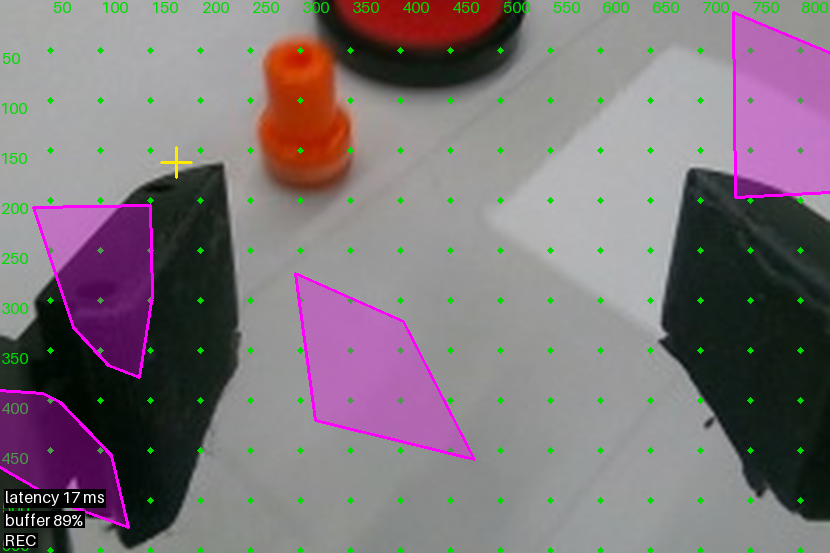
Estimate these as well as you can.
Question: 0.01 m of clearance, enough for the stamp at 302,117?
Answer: No

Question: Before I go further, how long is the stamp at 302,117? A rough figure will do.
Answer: 0.04 m

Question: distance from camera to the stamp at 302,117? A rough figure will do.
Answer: 0.20 m

